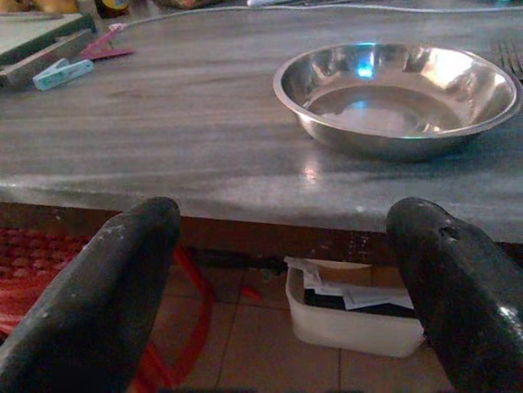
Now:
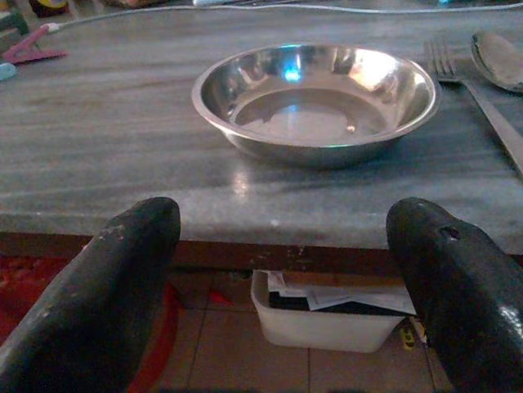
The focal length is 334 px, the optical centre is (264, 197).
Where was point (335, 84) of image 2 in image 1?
[406, 82]
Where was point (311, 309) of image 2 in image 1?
[347, 309]
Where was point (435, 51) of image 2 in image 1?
[503, 50]
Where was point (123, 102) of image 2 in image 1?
[196, 96]
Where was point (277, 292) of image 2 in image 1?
[313, 290]
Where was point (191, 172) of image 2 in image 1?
[273, 160]
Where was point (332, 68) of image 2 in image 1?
[404, 66]
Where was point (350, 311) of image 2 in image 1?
[386, 313]
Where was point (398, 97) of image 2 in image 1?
[474, 95]
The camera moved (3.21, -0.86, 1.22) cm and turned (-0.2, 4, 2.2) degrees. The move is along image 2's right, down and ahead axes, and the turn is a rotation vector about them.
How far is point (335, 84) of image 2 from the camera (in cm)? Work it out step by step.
Same point in image 1: (406, 82)
Lens distortion: small
Corrected for the turn = (406, 82) rotated by (0.2, -4, -2.2) degrees = (375, 79)
Parallax in x = 375 - 335 = 40 px
Pixels from centre = 375 - 264 = 111 px
Depth = (focal length * move right - pixels from centre * move ahead) / parallax = (334 * 3.21 - 111 * 1.22) / 40 = (1072.14 - 135.42) / 40 = 936.72 / 40 = 23.4 cm
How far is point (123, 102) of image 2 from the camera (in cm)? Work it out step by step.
Same point in image 1: (196, 96)
Lens distortion: small
Corrected for the turn = (196, 96) rotated by (0.2, -4, -2.2) degrees = (167, 96)
Parallax in x = 167 - 123 = 44 px
Pixels from centre = 167 - 264 = -97 px
Depth = (focal length * move right - pixels from centre * move ahead) / parallax = (334 * 3.21 - (-97) * 1.22) / 44 = (1072.14 - (-118.34)) / 44 = 1190.48 / 44 = 27.1 cm
